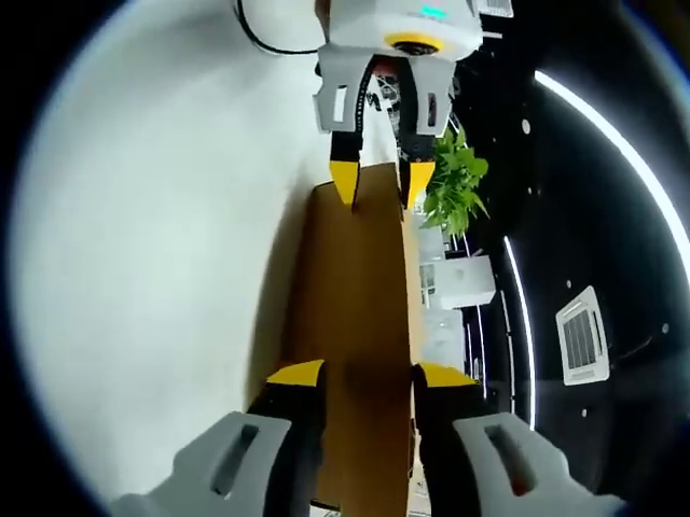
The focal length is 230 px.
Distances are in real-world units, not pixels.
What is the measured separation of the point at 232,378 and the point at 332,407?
0.201 ft

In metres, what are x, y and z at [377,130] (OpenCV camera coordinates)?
(0.059, -0.496, 0.745)

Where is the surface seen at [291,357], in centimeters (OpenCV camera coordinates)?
(-4.8, 6.4, 14.0)

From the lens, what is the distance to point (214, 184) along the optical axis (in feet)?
0.362

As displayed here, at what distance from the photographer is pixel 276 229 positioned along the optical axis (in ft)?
0.557

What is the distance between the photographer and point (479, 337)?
4942 millimetres

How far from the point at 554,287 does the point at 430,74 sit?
3.462 meters

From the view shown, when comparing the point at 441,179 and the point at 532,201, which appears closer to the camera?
the point at 441,179

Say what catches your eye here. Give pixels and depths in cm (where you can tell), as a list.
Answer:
- lid (350, 291): 15.0 cm
- air vent (580, 334)
- green plant (453, 189): 62.6 cm
- black cable (259, 44)

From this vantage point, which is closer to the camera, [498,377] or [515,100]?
[515,100]

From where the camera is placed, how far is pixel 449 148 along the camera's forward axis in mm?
594

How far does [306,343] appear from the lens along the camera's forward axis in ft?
0.460

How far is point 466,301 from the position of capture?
4.923 metres

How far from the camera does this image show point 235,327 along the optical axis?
11.7 cm

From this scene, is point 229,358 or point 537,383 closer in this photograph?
point 229,358

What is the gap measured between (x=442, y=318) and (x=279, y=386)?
1120mm

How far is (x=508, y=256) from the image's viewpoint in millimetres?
3773

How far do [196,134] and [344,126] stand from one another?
100mm
